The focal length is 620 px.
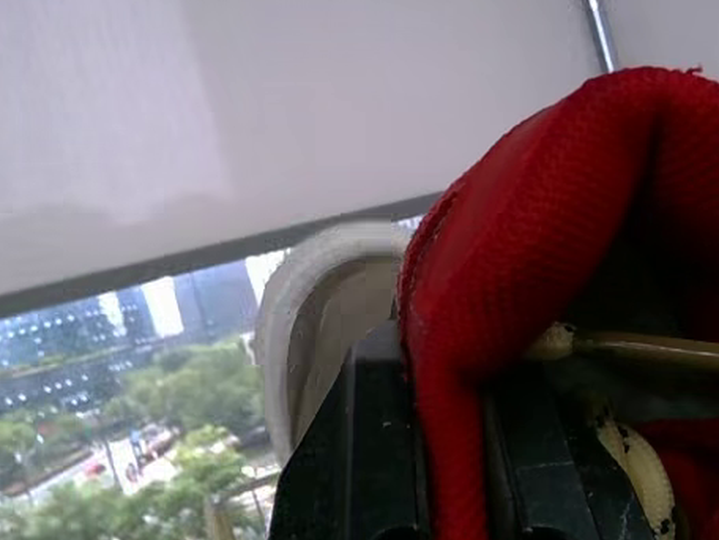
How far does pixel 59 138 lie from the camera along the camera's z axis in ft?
2.662

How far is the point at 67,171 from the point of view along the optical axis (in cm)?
81.1

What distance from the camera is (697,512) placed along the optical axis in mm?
72

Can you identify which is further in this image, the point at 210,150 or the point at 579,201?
the point at 210,150

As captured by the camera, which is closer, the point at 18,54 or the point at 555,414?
the point at 555,414

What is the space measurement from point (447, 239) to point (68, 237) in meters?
0.833

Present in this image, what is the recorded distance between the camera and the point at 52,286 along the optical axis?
0.811m

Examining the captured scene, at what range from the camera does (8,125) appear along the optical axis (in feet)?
2.635

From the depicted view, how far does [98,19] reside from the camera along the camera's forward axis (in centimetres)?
84.0

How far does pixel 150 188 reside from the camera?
2.779 ft

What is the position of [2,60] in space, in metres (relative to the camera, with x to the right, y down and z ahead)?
(-0.463, -0.271, 0.798)

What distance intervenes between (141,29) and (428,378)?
36.14 inches

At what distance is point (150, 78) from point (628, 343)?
892mm

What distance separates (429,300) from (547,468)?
2.1 cm

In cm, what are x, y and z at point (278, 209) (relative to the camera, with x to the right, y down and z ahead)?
(-11.9, -9.0, 90.9)

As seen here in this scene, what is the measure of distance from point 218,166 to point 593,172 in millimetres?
860

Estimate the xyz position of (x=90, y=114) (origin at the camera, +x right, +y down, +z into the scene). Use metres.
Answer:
(-0.361, -0.209, 0.829)

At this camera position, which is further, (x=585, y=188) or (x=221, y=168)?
(x=221, y=168)

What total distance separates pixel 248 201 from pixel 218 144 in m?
0.090

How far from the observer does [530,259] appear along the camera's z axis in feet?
0.202

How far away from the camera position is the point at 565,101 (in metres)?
0.065
